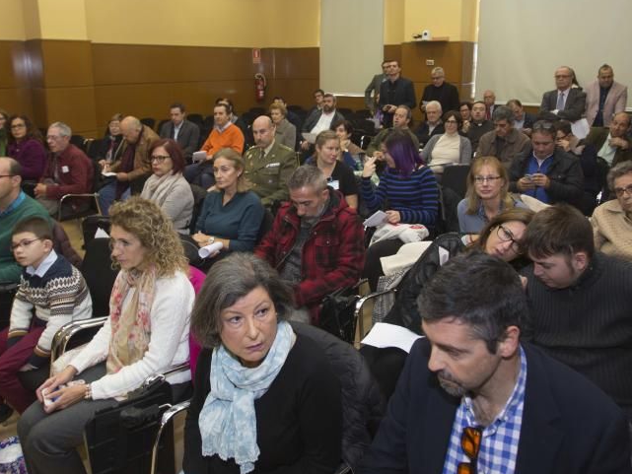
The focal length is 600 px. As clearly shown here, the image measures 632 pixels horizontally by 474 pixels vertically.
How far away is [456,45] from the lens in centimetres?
971

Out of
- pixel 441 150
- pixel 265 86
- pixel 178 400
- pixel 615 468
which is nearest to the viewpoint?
pixel 615 468

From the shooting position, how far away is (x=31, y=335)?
117 inches

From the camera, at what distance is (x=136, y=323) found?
8.32 ft

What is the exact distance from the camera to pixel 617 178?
2804 millimetres

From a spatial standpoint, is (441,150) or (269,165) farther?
(441,150)

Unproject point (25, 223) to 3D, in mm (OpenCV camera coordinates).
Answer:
(-1377, -64, 2952)

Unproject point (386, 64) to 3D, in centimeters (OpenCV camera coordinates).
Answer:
(106, -257, 898)

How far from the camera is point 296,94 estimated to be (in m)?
12.7

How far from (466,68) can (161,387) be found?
904 centimetres

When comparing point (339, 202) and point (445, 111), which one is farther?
point (445, 111)

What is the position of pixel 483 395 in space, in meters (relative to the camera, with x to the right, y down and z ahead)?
(0.38, 0.36, 1.34)

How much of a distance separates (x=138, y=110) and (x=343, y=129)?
223 inches

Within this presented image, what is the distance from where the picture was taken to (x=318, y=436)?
1724mm

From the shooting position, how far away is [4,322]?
3231 millimetres

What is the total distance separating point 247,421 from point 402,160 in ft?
9.73

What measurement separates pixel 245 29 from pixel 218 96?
1510 millimetres

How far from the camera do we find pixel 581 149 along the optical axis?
5.34 m

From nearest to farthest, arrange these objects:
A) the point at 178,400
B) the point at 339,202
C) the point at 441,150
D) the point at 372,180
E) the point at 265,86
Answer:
the point at 178,400
the point at 339,202
the point at 372,180
the point at 441,150
the point at 265,86

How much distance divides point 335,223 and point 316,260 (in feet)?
0.74

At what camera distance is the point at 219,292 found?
5.98 ft

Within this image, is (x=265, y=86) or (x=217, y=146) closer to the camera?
(x=217, y=146)

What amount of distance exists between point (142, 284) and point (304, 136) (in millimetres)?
5708
